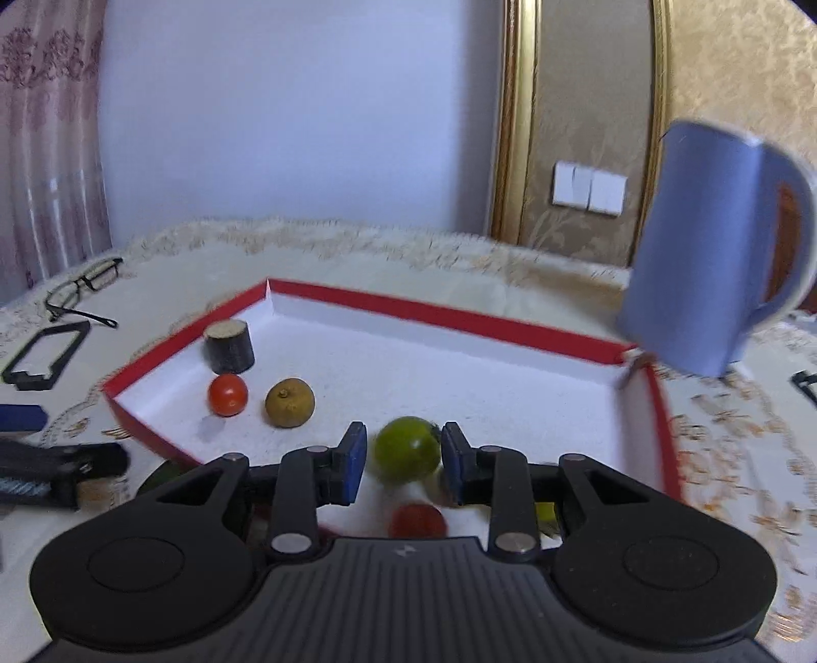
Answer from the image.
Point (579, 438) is zero centimetres above the table.
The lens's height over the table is sixteen centimetres.
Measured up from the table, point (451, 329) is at two centimetres.
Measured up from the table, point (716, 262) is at ten centimetres.
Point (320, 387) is zero centimetres above the table.
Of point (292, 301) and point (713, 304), point (713, 304) is higher.
